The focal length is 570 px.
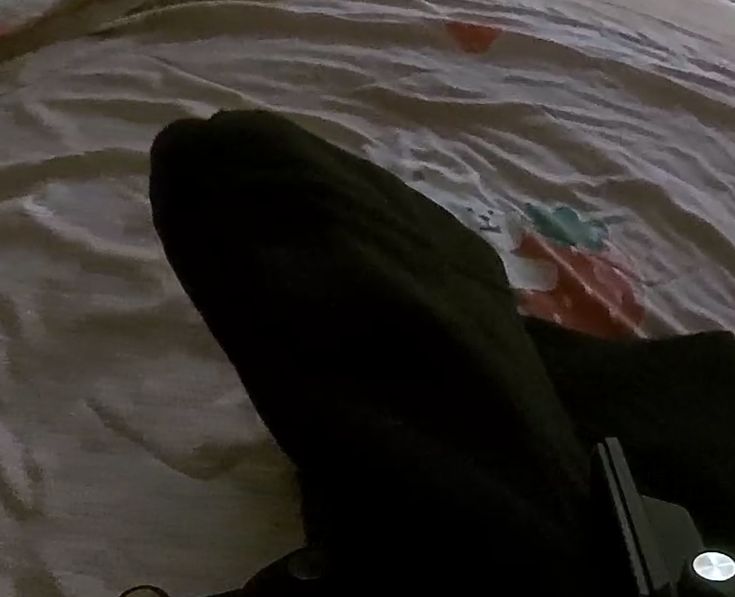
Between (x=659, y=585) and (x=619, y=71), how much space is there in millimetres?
479

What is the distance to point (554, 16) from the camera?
0.504 meters

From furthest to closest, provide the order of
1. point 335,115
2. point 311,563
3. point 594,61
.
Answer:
point 594,61, point 335,115, point 311,563

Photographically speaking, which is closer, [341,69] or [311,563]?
[311,563]

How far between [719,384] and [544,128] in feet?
0.732

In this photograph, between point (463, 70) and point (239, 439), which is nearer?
point (239, 439)

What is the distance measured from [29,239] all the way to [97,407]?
120 millimetres

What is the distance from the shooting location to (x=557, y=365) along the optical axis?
271 mm

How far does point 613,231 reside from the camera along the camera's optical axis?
344 mm

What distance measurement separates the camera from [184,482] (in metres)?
0.236

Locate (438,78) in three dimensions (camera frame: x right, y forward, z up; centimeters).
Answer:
(4.8, 41.1, 16.7)

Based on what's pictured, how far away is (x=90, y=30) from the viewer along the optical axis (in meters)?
0.416

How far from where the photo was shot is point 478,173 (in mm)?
365

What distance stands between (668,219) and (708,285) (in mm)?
57

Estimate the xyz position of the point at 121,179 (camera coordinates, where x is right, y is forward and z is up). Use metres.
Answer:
(-0.156, 0.330, 0.073)

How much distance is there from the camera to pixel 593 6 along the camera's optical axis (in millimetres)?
561

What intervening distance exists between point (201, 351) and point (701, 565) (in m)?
0.242

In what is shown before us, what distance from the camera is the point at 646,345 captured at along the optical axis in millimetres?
272

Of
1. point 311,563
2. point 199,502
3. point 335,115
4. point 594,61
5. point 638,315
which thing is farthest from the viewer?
point 594,61

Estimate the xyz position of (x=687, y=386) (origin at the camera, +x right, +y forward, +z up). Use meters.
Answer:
(0.160, 0.256, -0.045)

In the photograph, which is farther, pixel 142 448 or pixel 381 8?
pixel 381 8

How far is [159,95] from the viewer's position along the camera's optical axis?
37.6 centimetres

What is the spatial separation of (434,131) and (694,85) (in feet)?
0.929
